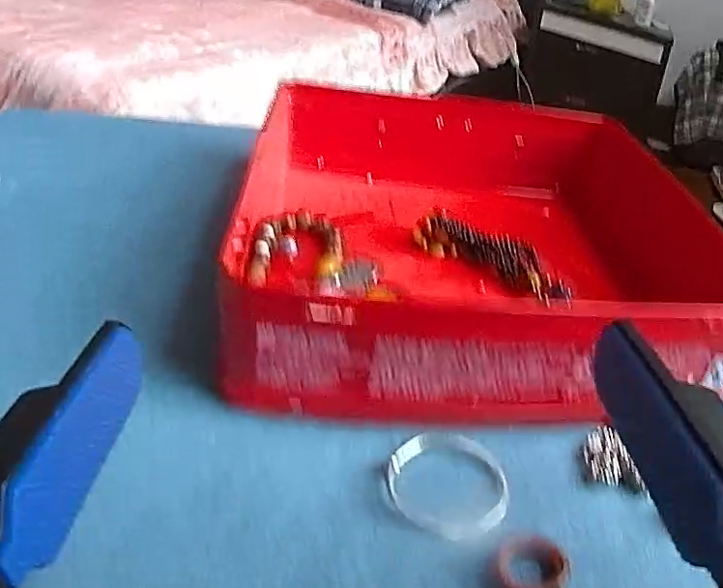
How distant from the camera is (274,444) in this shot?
22.9cm

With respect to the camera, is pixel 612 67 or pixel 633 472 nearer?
pixel 633 472

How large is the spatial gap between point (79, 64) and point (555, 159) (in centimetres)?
59.4

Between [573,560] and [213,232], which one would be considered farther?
[213,232]

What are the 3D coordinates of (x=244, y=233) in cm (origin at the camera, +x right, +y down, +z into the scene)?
(-4.7, -2.3, 23.5)

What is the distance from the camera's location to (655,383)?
88 millimetres

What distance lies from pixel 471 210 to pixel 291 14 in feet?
2.849

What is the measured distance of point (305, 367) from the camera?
222 mm

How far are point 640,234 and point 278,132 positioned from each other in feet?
0.783

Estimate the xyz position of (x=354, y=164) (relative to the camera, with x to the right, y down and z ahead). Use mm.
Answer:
(-5, -91, 412)

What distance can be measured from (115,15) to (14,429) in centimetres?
101.4

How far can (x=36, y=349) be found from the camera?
0.790 ft

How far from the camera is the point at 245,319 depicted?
209 mm

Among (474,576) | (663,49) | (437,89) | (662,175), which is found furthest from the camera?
(663,49)

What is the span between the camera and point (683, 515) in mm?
74

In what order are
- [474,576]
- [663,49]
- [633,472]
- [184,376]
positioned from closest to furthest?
1. [474,576]
2. [633,472]
3. [184,376]
4. [663,49]

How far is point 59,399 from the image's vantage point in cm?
8.4

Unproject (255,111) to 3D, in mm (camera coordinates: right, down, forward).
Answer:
(-156, -262, 827)

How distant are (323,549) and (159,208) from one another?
24.0 centimetres

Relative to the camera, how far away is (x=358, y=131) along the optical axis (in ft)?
1.300

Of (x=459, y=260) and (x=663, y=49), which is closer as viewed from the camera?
(x=459, y=260)

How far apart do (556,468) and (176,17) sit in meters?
0.981

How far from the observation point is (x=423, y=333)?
212 millimetres
